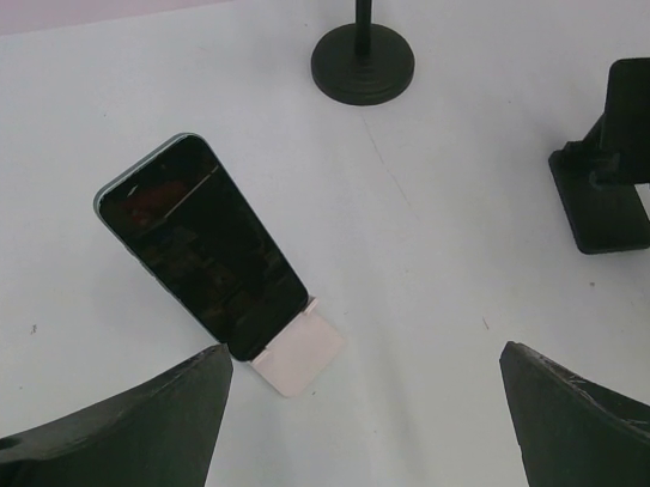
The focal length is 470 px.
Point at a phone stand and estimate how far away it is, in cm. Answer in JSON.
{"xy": [298, 355], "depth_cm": 37.7}
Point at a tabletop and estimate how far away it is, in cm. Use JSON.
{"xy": [451, 239], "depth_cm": 42.7}
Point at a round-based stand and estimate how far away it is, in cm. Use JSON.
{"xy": [363, 66], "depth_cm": 49.1}
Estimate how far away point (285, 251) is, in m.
0.420
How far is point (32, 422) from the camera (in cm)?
35.7
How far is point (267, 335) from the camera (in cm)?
33.1
